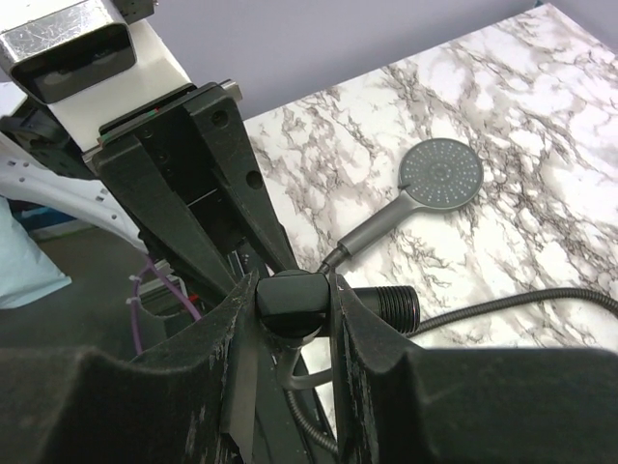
(1) The surface at (576,124) — depth? Round it. Answer in a sentence.
Solution: The camera sees the surface at (576,124) at a depth of 60 cm.
(2) Can you tell how far the surface at (268,435) is from the camera? Round it. Answer in a sentence.
Solution: Seen from the camera, the surface at (268,435) lies at a depth of 45 cm.
(3) Which is further into the scene, the surface at (230,288) or the surface at (90,218)? Answer in a sentence.
Solution: Depth comparison of the surface at (230,288) and the surface at (90,218): the farther is the surface at (90,218).
(4) What's the distance to the surface at (451,327) from the camera position? Round it. Answer in a sentence.
Solution: From the viewpoint of this photo, the surface at (451,327) is 48 cm away.
(5) Distance of the surface at (264,420) from the lens? Round it. Answer in a sentence.
Solution: From the viewpoint of this photo, the surface at (264,420) is 46 cm away.
(6) Looking at this photo, what's the depth of the surface at (72,58)? Round it. Answer in a sentence.
Solution: From where the picture was taken, the surface at (72,58) is about 14 cm away.
